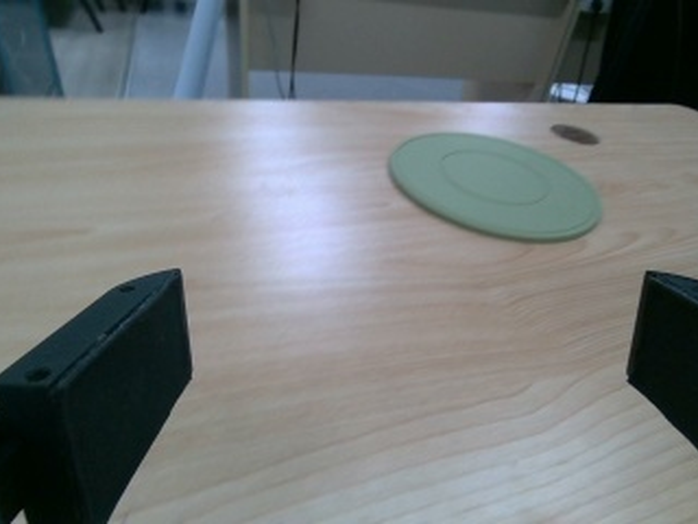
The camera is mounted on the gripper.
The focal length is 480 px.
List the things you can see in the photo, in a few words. A wooden table, a flat round object, two gripper fingers
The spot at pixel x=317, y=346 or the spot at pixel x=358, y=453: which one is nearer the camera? The spot at pixel x=358, y=453.
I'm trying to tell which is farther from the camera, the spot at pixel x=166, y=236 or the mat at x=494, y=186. The mat at x=494, y=186.
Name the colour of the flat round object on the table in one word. Green
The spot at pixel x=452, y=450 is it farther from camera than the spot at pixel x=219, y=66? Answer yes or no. No.
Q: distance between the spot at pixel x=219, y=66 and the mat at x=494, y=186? 1.860 m.
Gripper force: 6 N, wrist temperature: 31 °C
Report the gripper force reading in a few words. 6 N
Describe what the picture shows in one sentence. Two black gripper fingers are held over a light wood-grain table with a flat, round green object lying towards the back.
